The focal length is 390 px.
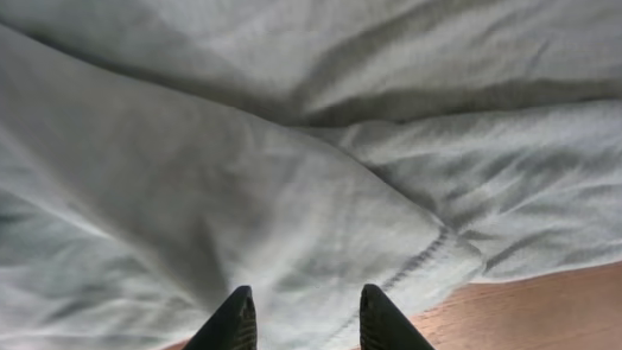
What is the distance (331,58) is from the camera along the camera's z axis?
13.7 cm

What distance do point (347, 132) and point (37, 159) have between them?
91 millimetres

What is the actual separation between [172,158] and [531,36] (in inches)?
6.15

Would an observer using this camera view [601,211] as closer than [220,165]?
No

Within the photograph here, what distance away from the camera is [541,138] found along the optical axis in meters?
0.176

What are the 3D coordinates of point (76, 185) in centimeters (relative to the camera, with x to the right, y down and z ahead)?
(-6.0, 0.3, 9.8)

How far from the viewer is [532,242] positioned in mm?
200

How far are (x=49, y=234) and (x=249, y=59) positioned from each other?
0.082 meters

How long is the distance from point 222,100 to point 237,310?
0.241 ft

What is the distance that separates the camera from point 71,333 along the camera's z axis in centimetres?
11.9

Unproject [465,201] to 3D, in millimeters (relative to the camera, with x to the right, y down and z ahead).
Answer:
(67, 11, 167)

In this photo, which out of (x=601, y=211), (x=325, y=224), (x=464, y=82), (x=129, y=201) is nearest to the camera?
(x=129, y=201)

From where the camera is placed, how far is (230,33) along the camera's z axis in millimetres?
124

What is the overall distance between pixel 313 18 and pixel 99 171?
8.3 cm

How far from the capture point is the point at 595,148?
0.647 ft

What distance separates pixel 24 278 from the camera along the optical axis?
4.43 inches

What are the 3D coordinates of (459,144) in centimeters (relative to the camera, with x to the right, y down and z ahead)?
(6.0, -1.2, 15.4)

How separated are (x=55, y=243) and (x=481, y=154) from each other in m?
0.161

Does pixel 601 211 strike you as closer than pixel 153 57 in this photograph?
No

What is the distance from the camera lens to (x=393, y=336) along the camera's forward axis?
0.068 m

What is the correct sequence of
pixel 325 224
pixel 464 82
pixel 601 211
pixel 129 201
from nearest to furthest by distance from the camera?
pixel 129 201
pixel 325 224
pixel 464 82
pixel 601 211

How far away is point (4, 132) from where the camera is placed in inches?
3.55
